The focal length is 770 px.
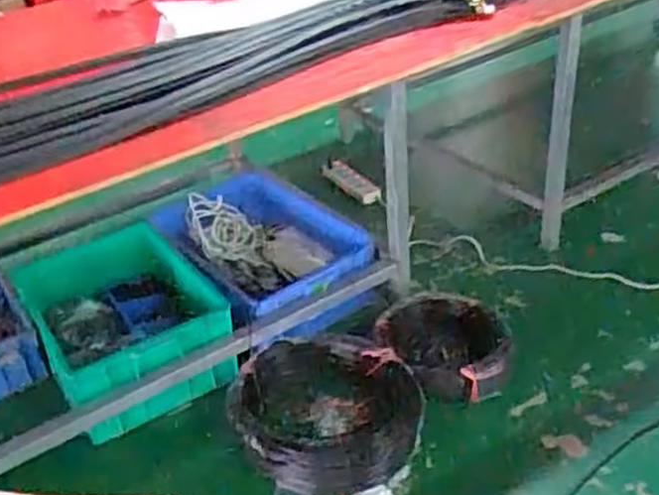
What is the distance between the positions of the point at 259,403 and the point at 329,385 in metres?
0.17

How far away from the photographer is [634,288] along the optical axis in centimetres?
207.3

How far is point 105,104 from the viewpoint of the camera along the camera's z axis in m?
1.51

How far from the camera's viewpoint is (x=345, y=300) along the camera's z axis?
1.96 m

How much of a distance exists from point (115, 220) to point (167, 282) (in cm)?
37.2

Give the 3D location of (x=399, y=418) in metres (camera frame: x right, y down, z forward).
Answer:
(0.154, 0.378, 1.717)

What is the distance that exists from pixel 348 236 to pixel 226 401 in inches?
25.83

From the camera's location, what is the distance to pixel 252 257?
2.28 meters

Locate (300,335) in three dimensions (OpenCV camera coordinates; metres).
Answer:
(-0.072, 0.216, 1.882)

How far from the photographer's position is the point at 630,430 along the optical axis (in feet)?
5.55

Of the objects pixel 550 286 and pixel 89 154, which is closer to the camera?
pixel 89 154

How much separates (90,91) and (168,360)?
62.4 centimetres

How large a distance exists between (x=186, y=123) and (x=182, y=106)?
0.11m

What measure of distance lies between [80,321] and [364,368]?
79.1 centimetres

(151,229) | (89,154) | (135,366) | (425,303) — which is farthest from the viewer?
(151,229)

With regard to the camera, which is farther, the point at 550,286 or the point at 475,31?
the point at 550,286

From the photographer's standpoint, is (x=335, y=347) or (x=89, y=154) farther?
(x=335, y=347)

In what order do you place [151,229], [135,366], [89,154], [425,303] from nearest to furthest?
[89,154] → [135,366] → [425,303] → [151,229]

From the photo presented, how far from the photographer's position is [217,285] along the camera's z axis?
6.726 ft

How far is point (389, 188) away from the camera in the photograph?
1900 millimetres

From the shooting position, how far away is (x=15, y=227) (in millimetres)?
2291

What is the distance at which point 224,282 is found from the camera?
206.4cm

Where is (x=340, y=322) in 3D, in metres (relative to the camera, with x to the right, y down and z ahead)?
(0.028, 0.190, 1.949)
